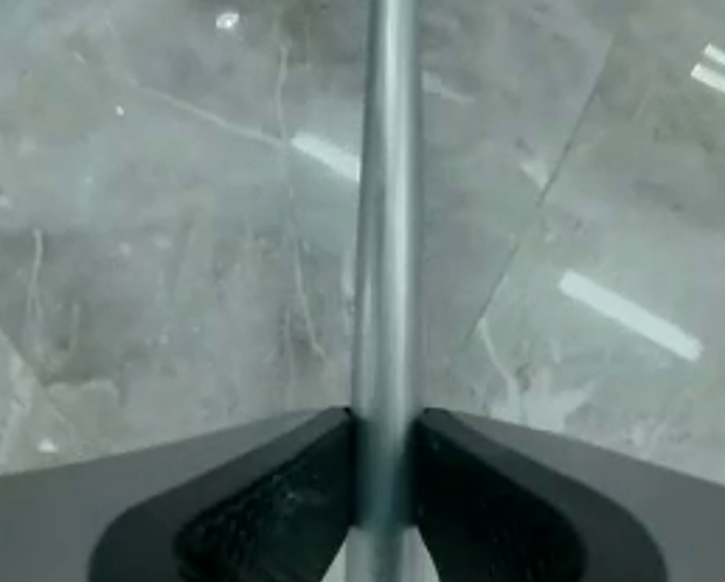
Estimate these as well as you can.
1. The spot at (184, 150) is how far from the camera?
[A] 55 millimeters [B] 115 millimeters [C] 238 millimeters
C
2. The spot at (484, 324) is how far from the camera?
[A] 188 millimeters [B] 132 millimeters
A
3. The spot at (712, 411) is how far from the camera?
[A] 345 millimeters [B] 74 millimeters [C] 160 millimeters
C
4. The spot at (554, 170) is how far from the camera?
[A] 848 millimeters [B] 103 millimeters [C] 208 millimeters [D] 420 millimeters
C
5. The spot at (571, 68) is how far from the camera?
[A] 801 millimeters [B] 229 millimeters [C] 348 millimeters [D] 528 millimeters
B
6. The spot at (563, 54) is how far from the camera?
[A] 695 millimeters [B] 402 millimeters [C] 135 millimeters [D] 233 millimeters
D
